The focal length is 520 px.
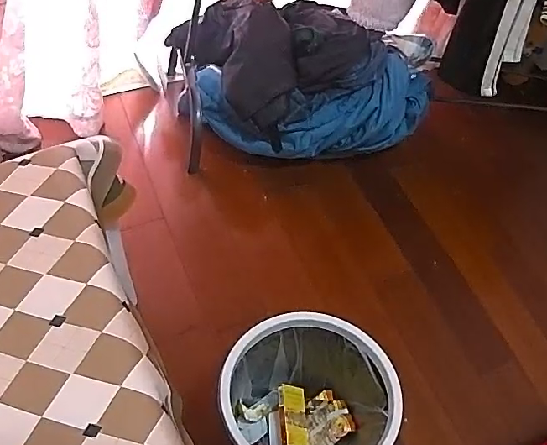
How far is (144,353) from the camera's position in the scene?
1.617ft

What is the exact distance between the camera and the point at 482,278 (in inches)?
46.48

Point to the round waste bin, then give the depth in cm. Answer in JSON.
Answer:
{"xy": [232, 399], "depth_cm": 67.0}

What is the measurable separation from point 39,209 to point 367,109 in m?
0.844

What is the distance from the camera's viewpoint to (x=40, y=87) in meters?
1.153

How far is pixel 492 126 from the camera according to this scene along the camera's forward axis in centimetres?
160.9

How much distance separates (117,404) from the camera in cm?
43.9

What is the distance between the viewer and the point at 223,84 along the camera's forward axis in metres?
1.148

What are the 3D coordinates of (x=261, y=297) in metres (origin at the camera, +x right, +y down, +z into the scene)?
(-0.025, 0.153, 1.051)

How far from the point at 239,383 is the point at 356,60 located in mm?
795

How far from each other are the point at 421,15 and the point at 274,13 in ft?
2.193

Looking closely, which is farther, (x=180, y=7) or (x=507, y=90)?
(x=507, y=90)

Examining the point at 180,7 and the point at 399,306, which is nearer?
the point at 399,306

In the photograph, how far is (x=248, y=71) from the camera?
3.650ft

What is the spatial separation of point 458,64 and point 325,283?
2.116ft

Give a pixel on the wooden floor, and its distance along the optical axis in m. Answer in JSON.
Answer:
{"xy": [473, 264], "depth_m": 1.203}

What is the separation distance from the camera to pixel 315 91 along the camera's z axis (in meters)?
1.160

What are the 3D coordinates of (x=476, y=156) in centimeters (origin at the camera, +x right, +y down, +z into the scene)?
(60.9, -21.9, 148.4)

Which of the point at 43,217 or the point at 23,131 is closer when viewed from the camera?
the point at 43,217

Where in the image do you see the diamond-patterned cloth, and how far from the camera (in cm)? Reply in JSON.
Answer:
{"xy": [28, 348], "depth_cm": 45.8}
